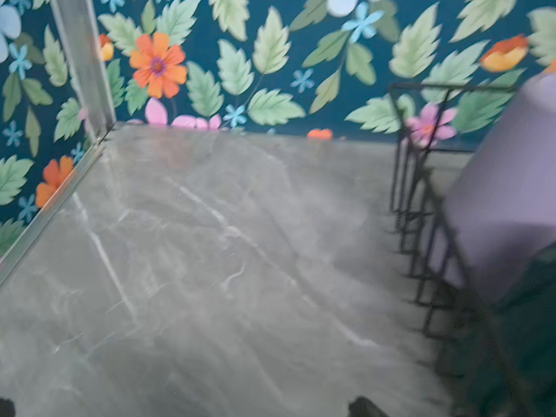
Q: Camera distance of the spot at column 293, row 210? No need to be exact.
A: 0.39 m
Q: How long would a straight line from the spot at column 293, row 210 to the spot at column 473, row 82 be? No need to be exact.
A: 0.27 m
Q: Has the spot at column 326, row 238 got more than 0.2 m of space between it and the camera? (yes/no)
A: yes
Q: Along the viewing direction, how far away is the spot at column 316, row 329? No need to be exact.
A: 0.29 m
Q: Please compare the spot at column 272, row 324 and the spot at column 473, row 82 and say which is nearer to the camera.
A: the spot at column 272, row 324
Q: Check whether the distance from the camera to the spot at column 373, row 107 is below 0.8 m. (yes/no)
A: yes
